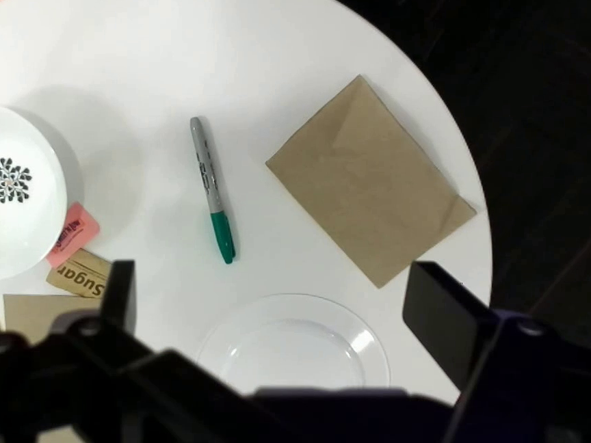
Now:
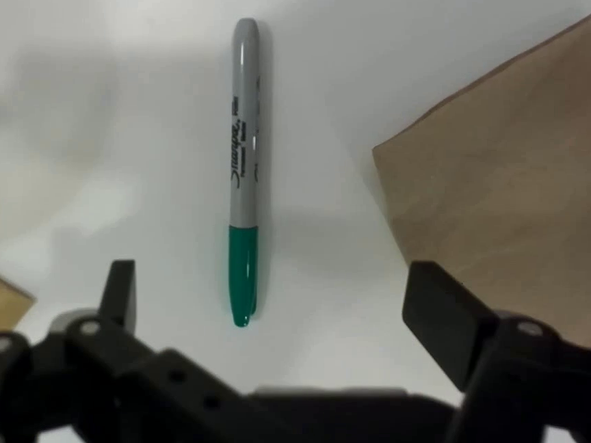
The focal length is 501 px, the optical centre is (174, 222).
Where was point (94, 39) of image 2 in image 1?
[129, 141]
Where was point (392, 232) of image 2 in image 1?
[294, 200]
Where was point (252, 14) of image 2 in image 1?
[195, 114]
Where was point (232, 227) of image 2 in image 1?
[211, 213]
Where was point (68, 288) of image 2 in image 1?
[140, 260]
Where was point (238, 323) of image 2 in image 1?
[227, 262]
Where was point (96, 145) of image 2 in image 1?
[139, 187]
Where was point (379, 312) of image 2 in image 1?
[301, 243]
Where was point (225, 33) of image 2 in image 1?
[186, 125]
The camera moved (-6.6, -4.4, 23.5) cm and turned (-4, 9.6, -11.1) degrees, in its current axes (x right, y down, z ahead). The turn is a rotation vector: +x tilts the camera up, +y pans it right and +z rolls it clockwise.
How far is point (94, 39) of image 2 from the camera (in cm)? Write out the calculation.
Same point in image 1: (129, 141)
Lens distortion: small
Corrected for the turn = (129, 141) rotated by (4, -9.6, 11.1) degrees = (62, 86)
Disparity in y = 86 − 39 = 47 px
Pixels from centre = 86 − 222 = -136 px
Depth = (focal length × move down − pixels from centre × move ahead) ÷ disparity = (501 × (-4.4) − (-136) × 23.5) ÷ 47 = (-2204.4 − (-3196)) ÷ 47 = 991.6 ÷ 47 = 21.1 cm
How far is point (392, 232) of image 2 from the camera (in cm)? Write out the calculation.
Same point in image 1: (294, 200)
Lens distortion: small
Corrected for the turn = (294, 200) rotated by (4, -9.6, 11.1) degrees = (214, 181)
Disparity in x = 214 − 392 = -178 px
Pixels from centre = 214 − 174 = 40 px
Depth = (focal length × move right − pixels from centre × move ahead) ÷ disparity = (501 × (-6.6) − 40 × 23.5) ÷ (-178) = (-3306.6 − 940) ÷ (-178) = -4246.6 ÷ (-178) = 23.9 cm
